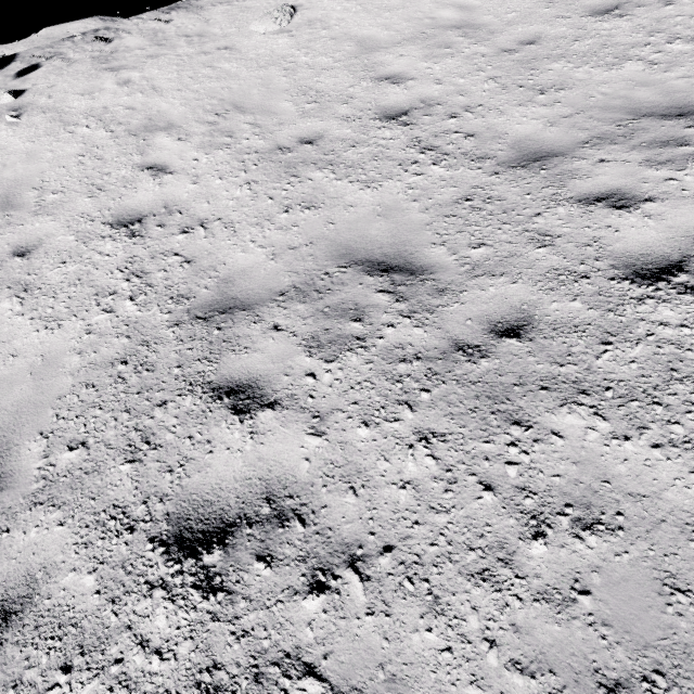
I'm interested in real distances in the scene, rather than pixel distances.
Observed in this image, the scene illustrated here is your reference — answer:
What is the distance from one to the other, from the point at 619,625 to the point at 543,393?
130cm

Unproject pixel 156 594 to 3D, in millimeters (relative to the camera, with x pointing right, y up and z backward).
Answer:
(-1181, -1538, -2154)

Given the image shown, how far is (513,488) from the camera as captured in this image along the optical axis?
7.09 feet

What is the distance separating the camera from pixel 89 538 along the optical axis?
2.43m

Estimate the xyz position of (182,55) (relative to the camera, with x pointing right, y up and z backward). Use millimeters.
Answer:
(-3412, 6047, -7207)

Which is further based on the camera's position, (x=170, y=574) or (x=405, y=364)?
(x=405, y=364)

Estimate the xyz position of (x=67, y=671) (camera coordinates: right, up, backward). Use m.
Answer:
(-1.61, -1.87, -2.00)

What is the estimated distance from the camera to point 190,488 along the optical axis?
252cm

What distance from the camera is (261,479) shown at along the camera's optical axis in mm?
2467

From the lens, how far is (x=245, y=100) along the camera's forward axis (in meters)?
5.99

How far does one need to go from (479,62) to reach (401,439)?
6451mm

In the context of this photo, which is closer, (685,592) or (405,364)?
(685,592)

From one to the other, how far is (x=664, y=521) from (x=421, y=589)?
1.41m

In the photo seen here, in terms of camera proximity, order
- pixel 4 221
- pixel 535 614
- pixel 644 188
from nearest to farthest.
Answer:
pixel 535 614
pixel 644 188
pixel 4 221

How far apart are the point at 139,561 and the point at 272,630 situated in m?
1.03

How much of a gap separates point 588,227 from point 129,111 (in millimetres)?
7386

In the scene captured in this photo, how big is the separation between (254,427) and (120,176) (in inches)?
186

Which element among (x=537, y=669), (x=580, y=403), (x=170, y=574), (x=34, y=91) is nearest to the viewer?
(x=537, y=669)

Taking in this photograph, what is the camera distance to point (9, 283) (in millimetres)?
4230

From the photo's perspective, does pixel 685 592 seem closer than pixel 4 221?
Yes

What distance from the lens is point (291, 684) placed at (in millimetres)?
1804

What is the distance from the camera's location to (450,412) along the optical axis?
2.52 metres

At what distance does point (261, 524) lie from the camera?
229 centimetres
